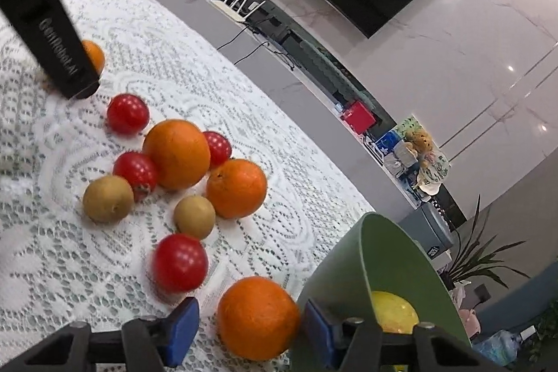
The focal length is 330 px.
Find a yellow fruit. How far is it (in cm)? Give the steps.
Location: (194, 212)
Edges: (175, 208), (214, 223)
Apparent span = √((214 - 175)² + (223 - 208)²) = 42 px
Real span ≈ 2.6 cm
Distance = focal length × real span / apparent span = 330 × 2.6 / 42 = 20.4 cm
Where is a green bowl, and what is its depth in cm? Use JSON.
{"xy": [375, 256], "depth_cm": 25.2}
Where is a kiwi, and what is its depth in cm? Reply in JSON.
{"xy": [108, 197], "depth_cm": 14.9}
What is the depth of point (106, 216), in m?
0.15
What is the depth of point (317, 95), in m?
1.44
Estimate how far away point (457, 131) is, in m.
1.47
